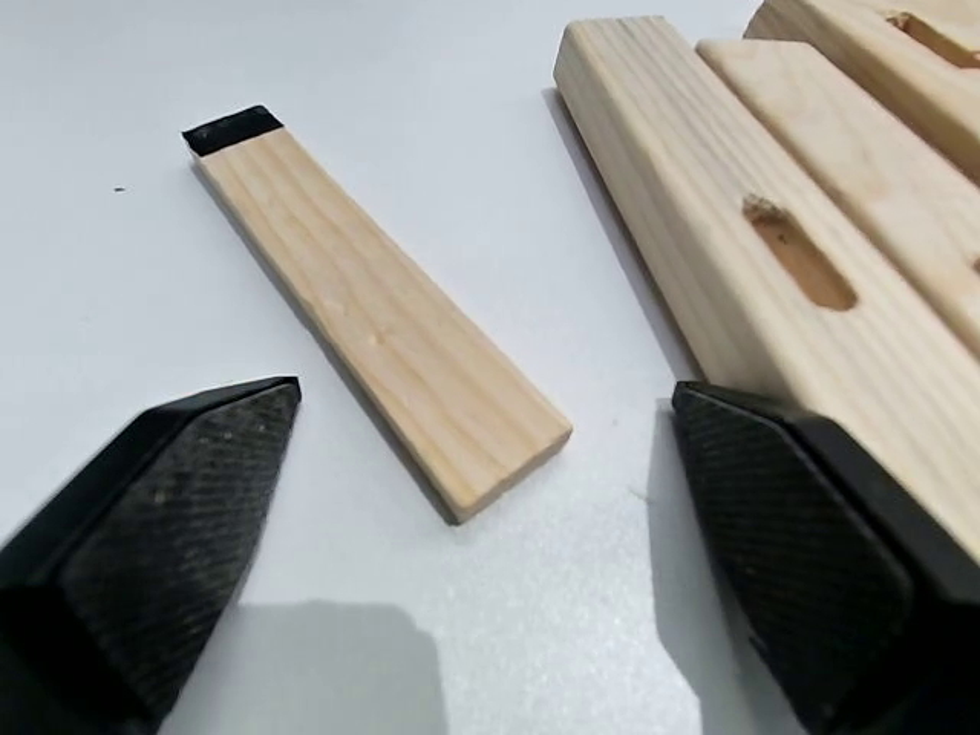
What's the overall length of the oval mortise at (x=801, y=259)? 0.032 m
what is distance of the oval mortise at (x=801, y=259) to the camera 0.096 m
